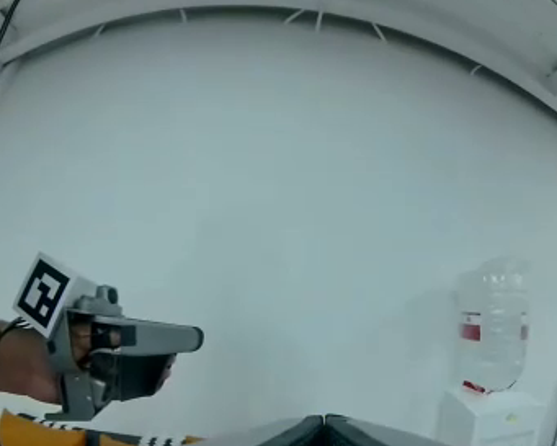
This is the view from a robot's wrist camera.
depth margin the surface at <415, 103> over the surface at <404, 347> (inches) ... 17.4
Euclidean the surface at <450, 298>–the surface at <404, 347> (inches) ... 13.2
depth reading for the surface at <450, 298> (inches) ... 36.6
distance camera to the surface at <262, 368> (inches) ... 33.6
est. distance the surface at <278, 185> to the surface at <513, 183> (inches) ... 56.0
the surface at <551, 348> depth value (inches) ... 30.9
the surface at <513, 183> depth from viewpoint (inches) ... 44.9
